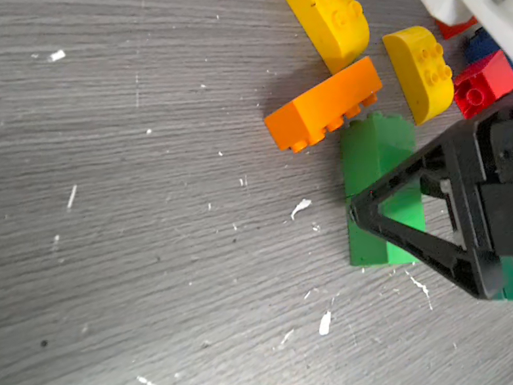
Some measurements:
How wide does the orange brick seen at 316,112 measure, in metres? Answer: Around 0.026 m
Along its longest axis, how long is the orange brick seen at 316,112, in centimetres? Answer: Around 6.8 cm
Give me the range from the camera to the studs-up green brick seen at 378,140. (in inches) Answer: Around 9.6 in
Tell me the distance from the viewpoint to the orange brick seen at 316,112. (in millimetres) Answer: Around 230 mm
